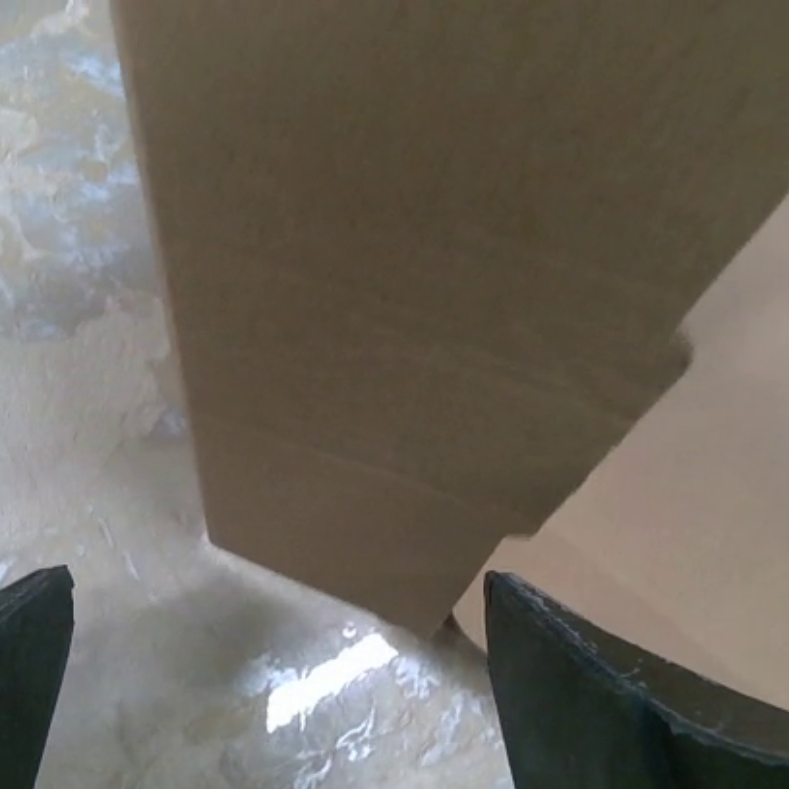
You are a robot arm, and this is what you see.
Input: Is the target, the cardboard near (445, 221), left or right of where the fingers are?
Output: Right
